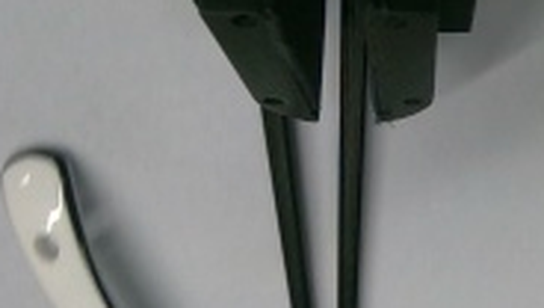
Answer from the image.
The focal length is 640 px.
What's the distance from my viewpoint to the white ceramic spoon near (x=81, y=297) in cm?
15.8

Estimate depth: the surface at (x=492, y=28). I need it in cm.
11.2

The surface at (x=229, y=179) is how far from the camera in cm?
14.7

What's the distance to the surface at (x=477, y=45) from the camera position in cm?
11.4

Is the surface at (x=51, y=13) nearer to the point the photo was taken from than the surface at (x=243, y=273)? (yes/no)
Yes.

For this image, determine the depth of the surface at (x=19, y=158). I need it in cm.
15.5

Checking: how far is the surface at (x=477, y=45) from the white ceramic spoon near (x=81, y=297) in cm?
10.5

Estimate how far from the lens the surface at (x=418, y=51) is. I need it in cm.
7.9

